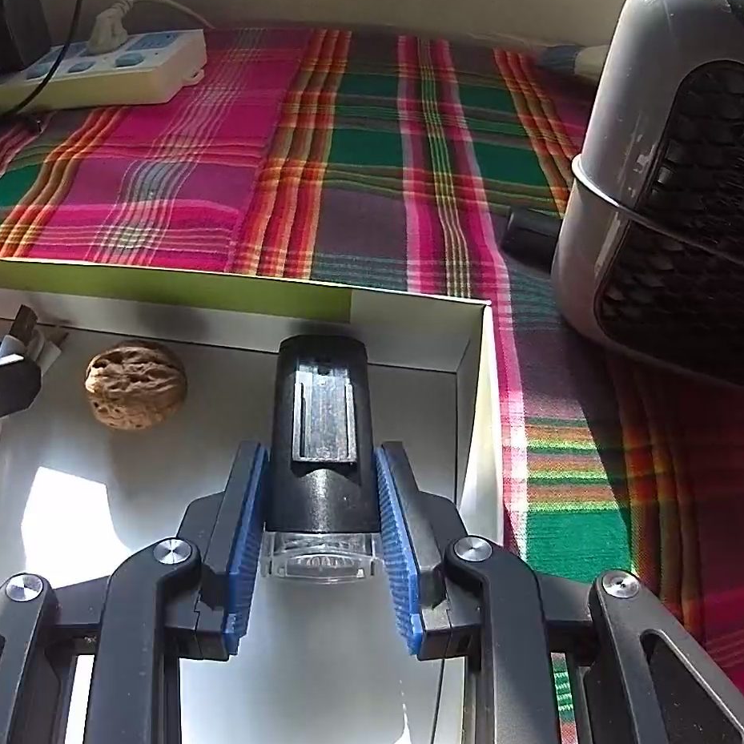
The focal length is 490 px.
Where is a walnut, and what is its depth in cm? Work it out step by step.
Position in the image: (134, 383)
Edge pixels: (122, 342), (150, 426)
Size in pixels = sqrt((150 - 122)^2 + (426 - 342)^2) = 89 px
True size: about 2.5 cm
Distance = focal length * true size / size in pixels = 490 * 2.5 / 89 = 13.8 cm
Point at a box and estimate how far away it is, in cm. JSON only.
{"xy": [320, 729], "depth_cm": 9.4}
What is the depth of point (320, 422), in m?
0.121
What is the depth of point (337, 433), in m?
0.118
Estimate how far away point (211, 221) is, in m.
0.201
